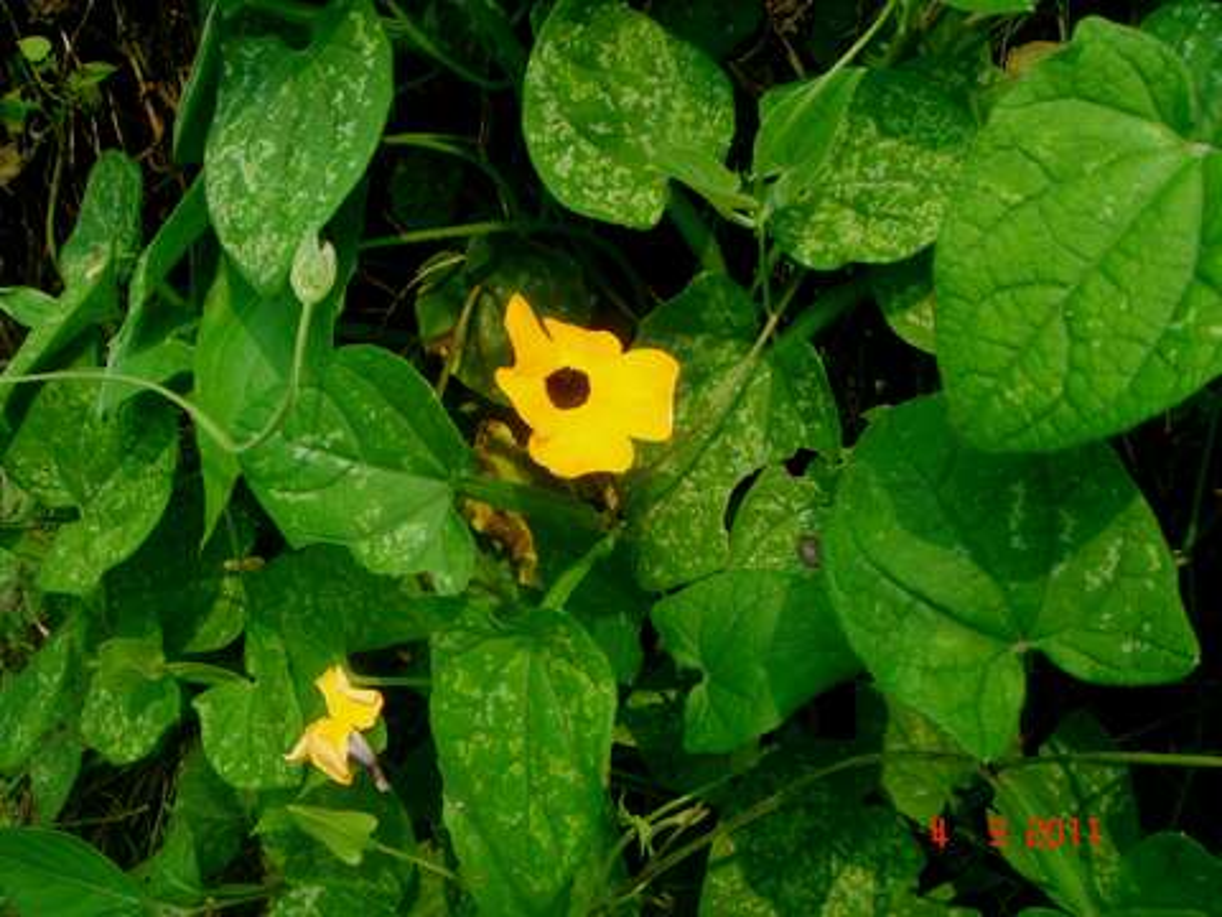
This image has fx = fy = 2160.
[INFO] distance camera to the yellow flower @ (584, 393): 0.50 m
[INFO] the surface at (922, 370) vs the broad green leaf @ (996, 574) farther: the surface at (922, 370)
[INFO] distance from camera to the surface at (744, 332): 0.52 m
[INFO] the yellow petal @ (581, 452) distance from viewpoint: 0.49 m
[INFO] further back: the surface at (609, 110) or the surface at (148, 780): the surface at (148, 780)
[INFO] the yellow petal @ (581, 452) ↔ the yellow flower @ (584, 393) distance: 0.02 m
